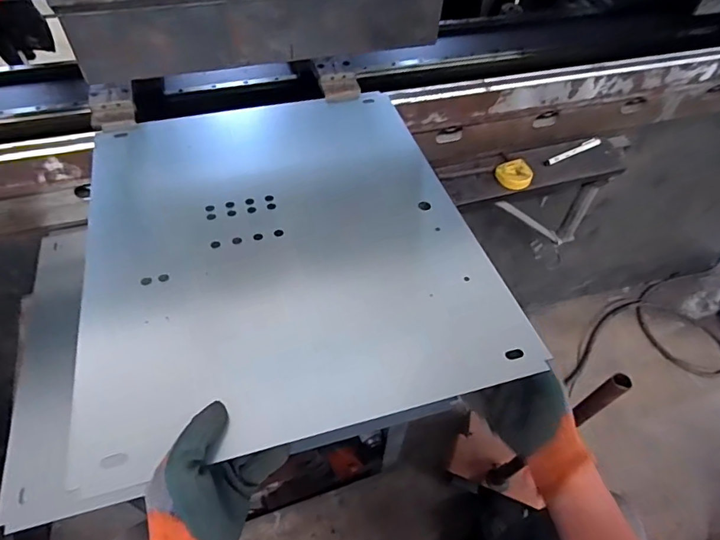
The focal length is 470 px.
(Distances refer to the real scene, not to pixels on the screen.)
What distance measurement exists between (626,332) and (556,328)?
0.804 feet

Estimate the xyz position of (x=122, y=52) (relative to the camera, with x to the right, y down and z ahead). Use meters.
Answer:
(-0.306, -0.280, 0.609)

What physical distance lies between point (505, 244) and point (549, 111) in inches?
15.55

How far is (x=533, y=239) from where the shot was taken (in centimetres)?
119.5

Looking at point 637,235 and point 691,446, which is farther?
point 637,235

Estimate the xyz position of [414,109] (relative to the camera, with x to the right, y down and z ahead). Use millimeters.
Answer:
(92, -273, 807)

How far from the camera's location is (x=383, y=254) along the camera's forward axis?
57.5 centimetres

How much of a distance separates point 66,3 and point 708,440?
5.886ft

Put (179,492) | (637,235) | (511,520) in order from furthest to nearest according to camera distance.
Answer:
1. (637,235)
2. (511,520)
3. (179,492)

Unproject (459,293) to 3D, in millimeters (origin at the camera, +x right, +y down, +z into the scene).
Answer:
(111, 27, 529)

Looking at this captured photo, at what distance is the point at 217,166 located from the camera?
65.1cm

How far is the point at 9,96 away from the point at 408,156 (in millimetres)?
802

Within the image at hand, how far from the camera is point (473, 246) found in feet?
1.886

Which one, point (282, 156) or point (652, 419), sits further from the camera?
point (652, 419)

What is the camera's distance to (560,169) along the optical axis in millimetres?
917

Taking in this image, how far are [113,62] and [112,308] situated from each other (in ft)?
1.105

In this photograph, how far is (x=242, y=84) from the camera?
36.57 inches

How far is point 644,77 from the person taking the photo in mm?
907

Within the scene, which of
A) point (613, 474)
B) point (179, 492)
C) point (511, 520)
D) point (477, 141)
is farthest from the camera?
point (613, 474)

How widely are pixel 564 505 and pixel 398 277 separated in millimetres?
293

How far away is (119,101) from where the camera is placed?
28.13 inches

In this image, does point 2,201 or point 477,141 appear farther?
point 477,141

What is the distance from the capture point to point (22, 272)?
80.8 cm
